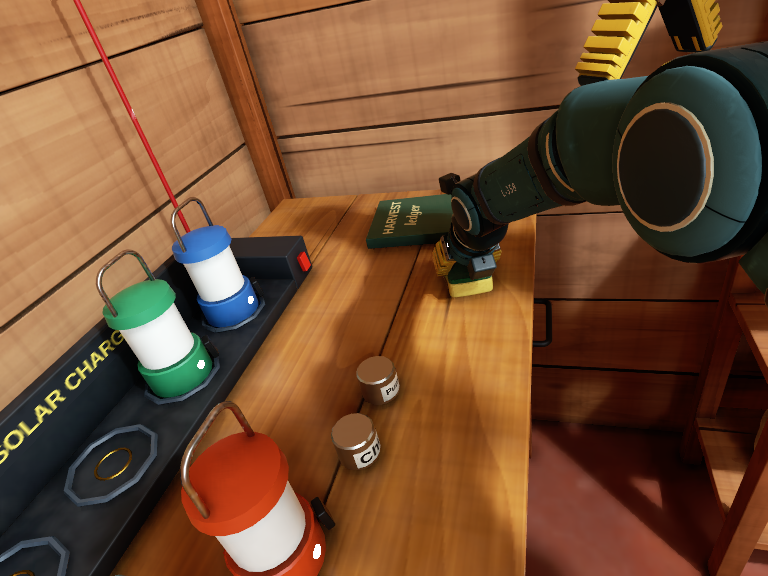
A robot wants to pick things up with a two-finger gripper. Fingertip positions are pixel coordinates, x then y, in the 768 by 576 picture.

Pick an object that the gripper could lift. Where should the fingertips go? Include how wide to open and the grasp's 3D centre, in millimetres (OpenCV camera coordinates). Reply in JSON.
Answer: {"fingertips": [[353, 394], [406, 379]], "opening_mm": 68, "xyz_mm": [-5, 123, 592]}

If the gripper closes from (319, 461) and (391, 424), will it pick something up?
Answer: Yes

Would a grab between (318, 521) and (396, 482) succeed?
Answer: No

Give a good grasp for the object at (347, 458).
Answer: [[329, 460], [387, 436]]

